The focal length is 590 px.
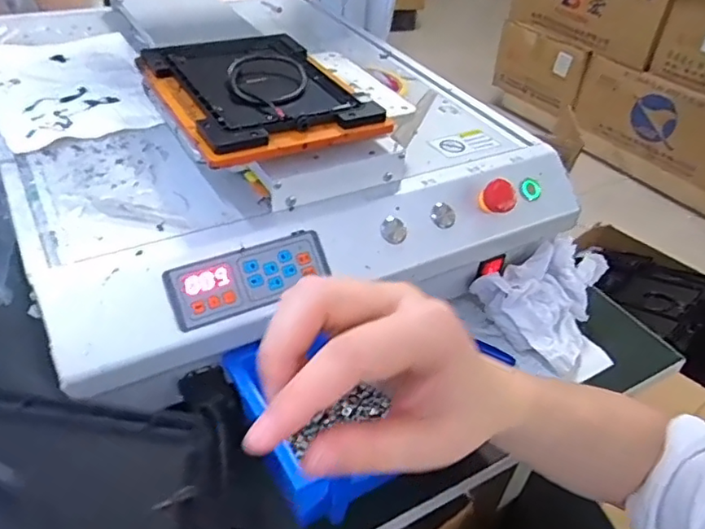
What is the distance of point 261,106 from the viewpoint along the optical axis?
45.5 cm

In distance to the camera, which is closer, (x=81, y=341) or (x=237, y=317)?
(x=81, y=341)

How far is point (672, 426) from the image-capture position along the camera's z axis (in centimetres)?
38.6

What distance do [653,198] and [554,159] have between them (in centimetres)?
229.5

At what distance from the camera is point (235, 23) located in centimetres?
70.3

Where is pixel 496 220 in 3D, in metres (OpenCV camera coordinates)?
(0.125, -0.039, 0.508)

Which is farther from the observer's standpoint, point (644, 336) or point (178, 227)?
point (644, 336)

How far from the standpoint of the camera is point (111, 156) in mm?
491

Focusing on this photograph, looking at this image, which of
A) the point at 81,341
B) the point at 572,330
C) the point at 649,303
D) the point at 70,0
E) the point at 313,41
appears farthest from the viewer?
the point at 649,303

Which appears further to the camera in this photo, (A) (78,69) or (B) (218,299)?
(A) (78,69)

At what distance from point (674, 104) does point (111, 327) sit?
247.4 centimetres

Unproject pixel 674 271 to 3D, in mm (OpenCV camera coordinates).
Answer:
(809, 17, 1470)

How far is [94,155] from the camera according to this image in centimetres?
49.1

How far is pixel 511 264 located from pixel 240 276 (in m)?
0.280

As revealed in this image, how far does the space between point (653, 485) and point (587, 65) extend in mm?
2462

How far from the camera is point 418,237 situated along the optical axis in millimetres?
478

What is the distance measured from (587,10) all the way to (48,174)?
260.7 centimetres

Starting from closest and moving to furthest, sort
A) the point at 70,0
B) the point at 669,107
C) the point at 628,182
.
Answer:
the point at 70,0 → the point at 669,107 → the point at 628,182

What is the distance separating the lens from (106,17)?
0.763 m

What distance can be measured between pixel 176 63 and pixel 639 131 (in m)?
2.382

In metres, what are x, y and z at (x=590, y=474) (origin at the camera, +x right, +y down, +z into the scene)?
(0.155, 0.137, 0.382)

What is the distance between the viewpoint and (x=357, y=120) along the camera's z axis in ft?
1.492

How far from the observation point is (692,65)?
2236mm
